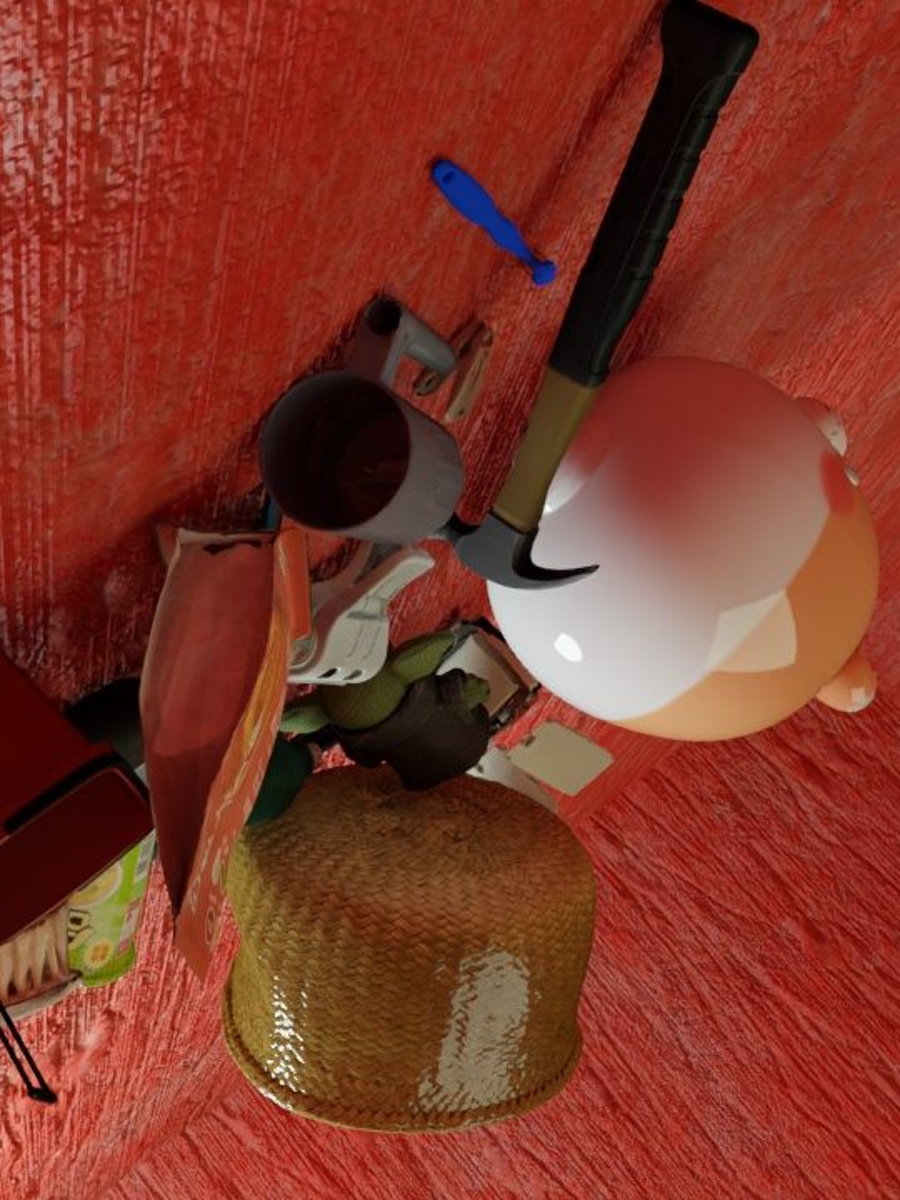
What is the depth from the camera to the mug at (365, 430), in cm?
82.1
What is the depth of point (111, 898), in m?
0.885
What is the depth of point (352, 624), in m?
0.983
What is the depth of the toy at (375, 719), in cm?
119.1
